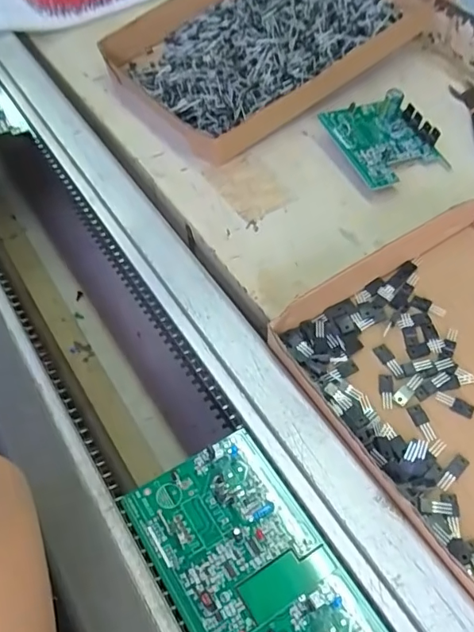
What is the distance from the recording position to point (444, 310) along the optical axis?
15.89 inches

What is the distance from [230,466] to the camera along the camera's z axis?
33.3 centimetres

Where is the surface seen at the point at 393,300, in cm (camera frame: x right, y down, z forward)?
(12.8, -1.0, 40.9)

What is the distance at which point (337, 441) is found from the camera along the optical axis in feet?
1.10

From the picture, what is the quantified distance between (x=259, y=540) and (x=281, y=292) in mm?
210

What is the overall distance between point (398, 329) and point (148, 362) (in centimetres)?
26.6

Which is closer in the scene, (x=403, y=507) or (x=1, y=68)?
(x=403, y=507)

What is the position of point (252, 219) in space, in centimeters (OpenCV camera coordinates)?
(1.6, -8.8, 49.1)

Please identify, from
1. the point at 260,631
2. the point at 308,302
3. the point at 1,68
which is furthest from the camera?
the point at 1,68

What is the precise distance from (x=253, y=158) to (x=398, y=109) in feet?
0.52

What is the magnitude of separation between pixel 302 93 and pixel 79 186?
244 mm

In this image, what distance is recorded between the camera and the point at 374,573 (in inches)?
11.17

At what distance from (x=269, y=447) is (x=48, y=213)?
540 mm

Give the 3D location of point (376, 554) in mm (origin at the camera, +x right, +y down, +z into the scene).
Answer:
(84, 144, 287)

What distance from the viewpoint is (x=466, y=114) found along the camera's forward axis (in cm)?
56.7

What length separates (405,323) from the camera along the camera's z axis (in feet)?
1.30

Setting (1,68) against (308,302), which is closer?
(308,302)

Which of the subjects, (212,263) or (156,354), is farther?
(156,354)

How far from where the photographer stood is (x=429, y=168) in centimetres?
51.8

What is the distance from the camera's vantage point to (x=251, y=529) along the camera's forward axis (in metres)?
0.31

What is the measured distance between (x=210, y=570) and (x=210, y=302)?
0.20m

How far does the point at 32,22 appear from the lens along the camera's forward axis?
74.4cm

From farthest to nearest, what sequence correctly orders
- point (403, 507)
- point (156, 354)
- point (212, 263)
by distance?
point (156, 354)
point (212, 263)
point (403, 507)
